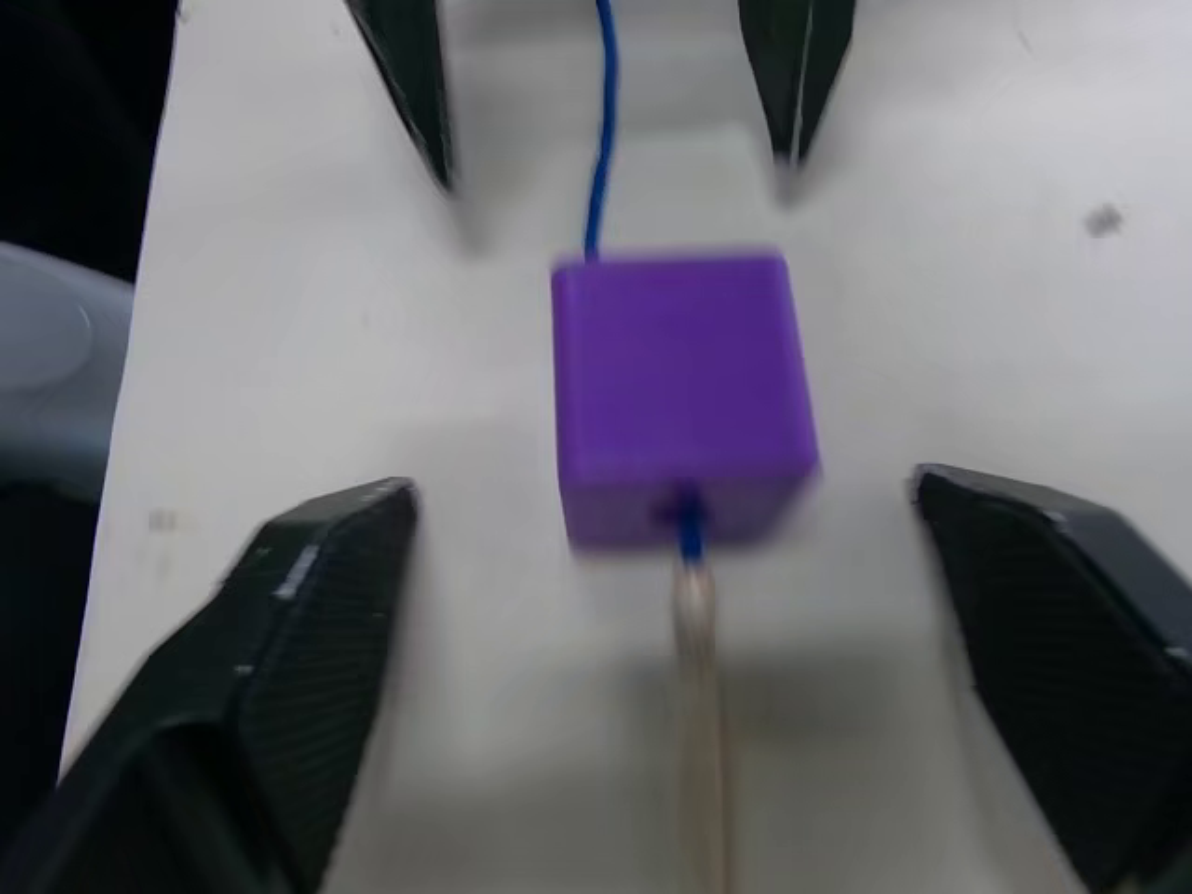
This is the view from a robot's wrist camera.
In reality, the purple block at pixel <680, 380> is 29 millimetres wide.
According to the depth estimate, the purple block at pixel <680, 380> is 84 millimetres from the camera.
